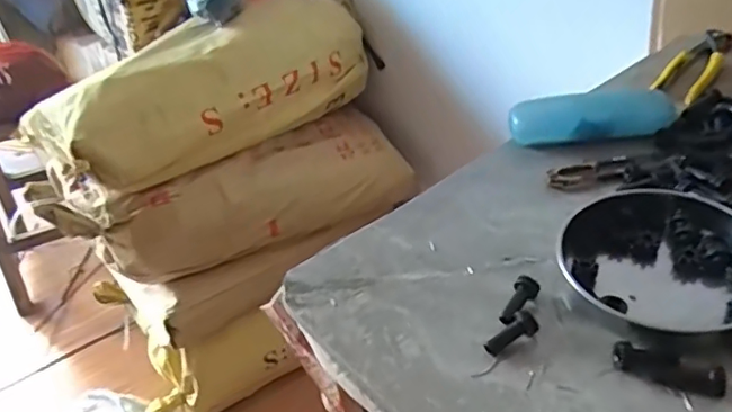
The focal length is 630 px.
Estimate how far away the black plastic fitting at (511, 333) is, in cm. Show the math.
Edge pixels: (491, 355), (532, 315)
Actual size ≈ 3.8 cm
Size in pixels = √((532 − 491)² + (355 − 315)²) = 57 px
Distance = focal length × actual size ÷ size in pixels = 630 × 3.8 ÷ 57 = 42.0 cm
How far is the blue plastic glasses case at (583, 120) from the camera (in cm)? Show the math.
Edge pixels: (508, 123), (676, 108)
Actual size ≈ 16.1 cm
Size in pixels = √((676 − 508)² + (123 − 108)²) = 169 px
Distance = focal length × actual size ÷ size in pixels = 630 × 16.1 ÷ 169 = 60.0 cm
